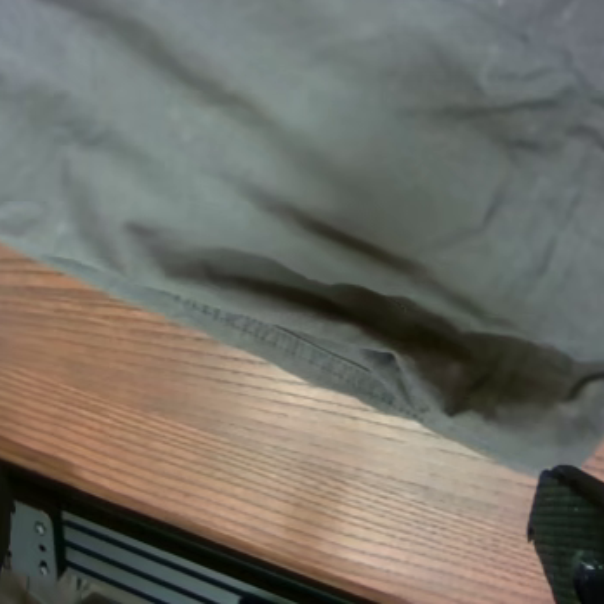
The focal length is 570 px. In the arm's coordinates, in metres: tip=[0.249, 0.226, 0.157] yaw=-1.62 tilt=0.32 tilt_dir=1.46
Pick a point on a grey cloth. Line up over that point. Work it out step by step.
Grey cloth: pixel (452, 184)
Going straight down, the gripper lands at: (396, 223)
Error right in the image ≈ 0.020 m
Error up in the image ≈ 0.019 m
Image right, in the arm's axes = (cos(yaw), sin(yaw)) = (cos(-1.62), sin(-1.62)) = (-0.049, -0.999)
Image up, in the arm's axes = (-sin(yaw), cos(yaw)) = (0.999, -0.049)
Move = error right × image right + error up × image up = 0.020 × (-0.049, -0.999) + 0.019 × (0.999, -0.049) = (0.018, -0.021) m
New position = tip + move = (0.249, 0.226) + (0.018, -0.021) = (0.267, 0.205) m
Distance to move = √(0.018² + (-0.021)²) = 0.028 m
Lined up already (within 0.02 m)? 0.028 ≥ 0.02, so no
